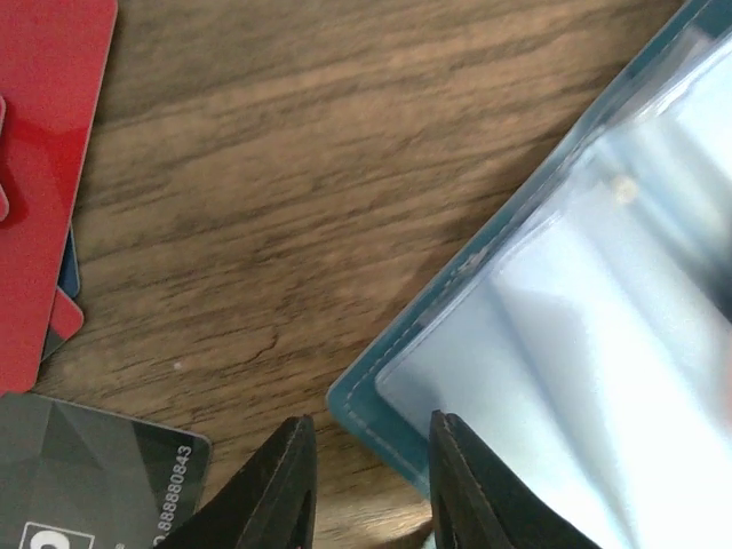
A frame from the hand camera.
Does the red card near 54,40 appear on the right-hand side relative to the gripper? True or false?
False
Does the dark card near 93,479 appear on the right-hand side relative to the gripper? True or false?
False
Along the tool's pointing axis, how far past the tip is the red card near 54,40 in centimeters? Reply in plain English.
Still 3.1 cm.
